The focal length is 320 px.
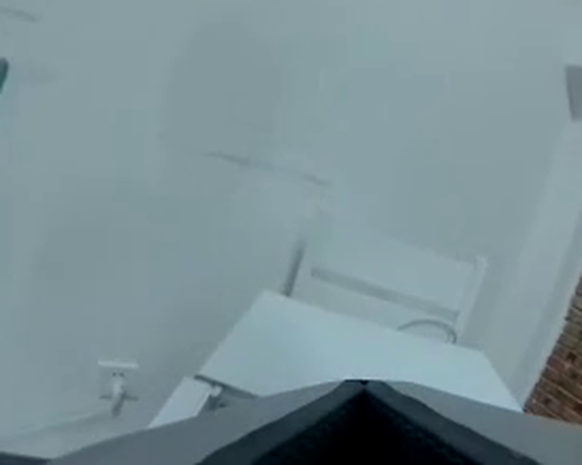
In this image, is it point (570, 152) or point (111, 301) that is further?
point (570, 152)

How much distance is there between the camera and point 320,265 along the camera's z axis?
2.109 feet

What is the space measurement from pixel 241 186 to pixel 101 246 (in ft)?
0.952

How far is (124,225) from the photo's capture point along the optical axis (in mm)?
591

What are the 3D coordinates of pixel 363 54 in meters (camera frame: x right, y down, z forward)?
(0.148, -0.395, 0.641)

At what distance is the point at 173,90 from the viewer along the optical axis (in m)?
0.554

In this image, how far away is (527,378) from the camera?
3.681 ft

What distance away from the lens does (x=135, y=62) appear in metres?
0.518

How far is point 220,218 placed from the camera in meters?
0.650

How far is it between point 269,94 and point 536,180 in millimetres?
1035

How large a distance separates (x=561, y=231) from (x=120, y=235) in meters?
1.406

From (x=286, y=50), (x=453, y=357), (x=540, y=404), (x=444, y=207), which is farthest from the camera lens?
(x=540, y=404)

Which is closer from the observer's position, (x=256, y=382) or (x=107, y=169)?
(x=256, y=382)

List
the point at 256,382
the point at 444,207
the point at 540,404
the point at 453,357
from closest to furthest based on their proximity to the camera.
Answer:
the point at 256,382 < the point at 453,357 < the point at 444,207 < the point at 540,404

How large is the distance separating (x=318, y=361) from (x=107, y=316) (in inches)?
17.85

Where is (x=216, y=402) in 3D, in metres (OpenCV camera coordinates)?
(-0.089, 0.191, 0.348)

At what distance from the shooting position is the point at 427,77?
0.708 m

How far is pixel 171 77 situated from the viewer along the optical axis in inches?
21.50

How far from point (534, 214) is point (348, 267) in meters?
0.936

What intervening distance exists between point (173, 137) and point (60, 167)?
208 millimetres

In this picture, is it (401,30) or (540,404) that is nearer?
(401,30)

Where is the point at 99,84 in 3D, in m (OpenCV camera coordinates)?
(-0.339, -0.249, 0.508)

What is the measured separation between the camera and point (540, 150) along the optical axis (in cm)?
94.6
